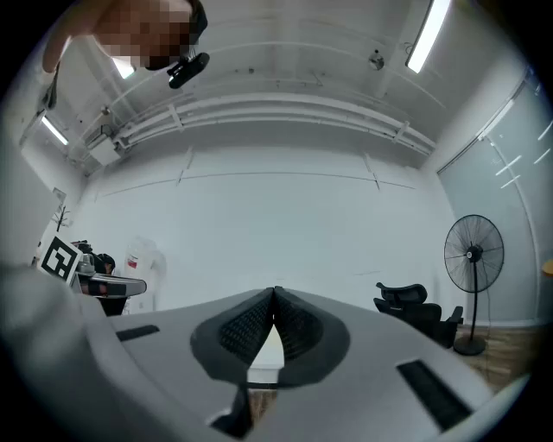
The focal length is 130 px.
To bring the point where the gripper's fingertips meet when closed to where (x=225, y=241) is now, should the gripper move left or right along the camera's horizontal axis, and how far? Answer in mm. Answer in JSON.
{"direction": "left", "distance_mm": 457}

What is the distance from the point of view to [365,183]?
137.2cm

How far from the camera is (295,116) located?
49.01 inches

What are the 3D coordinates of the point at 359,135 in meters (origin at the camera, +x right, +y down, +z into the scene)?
(1.389, -1.465, 1.758)

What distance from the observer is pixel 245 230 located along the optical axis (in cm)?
114.8

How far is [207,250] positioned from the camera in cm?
107.0

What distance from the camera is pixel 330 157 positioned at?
1.510 m

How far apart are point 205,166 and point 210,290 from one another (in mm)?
1388

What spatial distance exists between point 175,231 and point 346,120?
2252 millimetres

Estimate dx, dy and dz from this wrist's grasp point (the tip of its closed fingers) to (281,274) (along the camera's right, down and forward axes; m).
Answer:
(0.040, 0.372, 0.910)

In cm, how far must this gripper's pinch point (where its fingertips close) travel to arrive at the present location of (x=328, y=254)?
109.9

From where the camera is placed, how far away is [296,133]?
5.483 feet

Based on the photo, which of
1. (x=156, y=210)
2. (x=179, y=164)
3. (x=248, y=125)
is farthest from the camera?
(x=248, y=125)

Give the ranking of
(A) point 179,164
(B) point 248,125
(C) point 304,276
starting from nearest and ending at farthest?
1. (C) point 304,276
2. (A) point 179,164
3. (B) point 248,125

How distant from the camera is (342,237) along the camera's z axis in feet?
3.716

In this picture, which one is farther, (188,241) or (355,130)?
(355,130)

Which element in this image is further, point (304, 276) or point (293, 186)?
point (293, 186)

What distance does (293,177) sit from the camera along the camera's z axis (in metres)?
1.364

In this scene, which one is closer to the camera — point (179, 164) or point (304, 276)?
point (304, 276)

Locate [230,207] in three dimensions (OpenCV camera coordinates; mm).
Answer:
(-458, -142, 1226)

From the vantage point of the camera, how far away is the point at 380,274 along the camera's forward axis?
1.000 metres

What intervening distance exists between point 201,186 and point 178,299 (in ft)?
3.883

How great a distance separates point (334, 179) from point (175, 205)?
1.813 meters

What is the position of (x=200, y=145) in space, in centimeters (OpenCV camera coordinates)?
(-110.4, -111.2, 156.8)

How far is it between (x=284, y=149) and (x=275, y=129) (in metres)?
0.483

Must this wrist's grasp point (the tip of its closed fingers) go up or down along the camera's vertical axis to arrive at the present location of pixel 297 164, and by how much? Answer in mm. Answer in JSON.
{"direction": "up", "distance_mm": 727}

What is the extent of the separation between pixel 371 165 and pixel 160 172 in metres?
2.970
